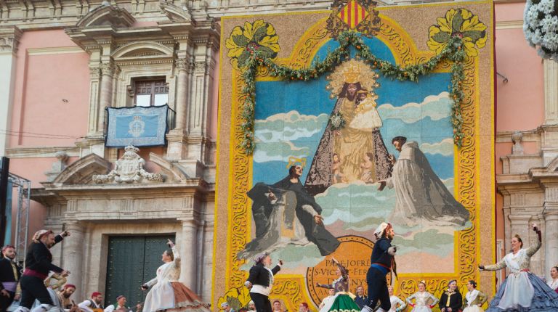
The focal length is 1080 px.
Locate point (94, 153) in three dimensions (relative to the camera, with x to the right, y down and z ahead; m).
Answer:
(-4.57, -0.06, 26.69)

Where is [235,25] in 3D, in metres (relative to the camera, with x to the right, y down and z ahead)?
(-1.04, -3.13, 25.84)

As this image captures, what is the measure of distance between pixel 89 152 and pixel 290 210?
19.0ft

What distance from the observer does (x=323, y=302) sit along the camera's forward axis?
22.1 m

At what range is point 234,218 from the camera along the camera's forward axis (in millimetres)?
24875

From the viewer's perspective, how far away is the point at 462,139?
2417 cm

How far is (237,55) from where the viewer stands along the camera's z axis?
25.7 metres

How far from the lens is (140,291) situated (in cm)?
2633

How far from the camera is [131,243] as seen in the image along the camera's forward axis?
26.9 metres

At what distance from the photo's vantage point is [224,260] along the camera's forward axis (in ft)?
81.0

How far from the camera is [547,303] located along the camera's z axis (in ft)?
55.7

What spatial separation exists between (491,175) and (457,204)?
3.26 feet

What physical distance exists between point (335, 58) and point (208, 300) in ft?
21.3

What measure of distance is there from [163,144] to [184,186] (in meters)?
1.45

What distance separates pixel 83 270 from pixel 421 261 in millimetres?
8440

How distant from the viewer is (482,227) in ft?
77.6

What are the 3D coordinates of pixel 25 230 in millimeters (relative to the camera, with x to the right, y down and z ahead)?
(-6340, 1859, 26859)

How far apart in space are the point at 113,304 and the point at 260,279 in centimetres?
929
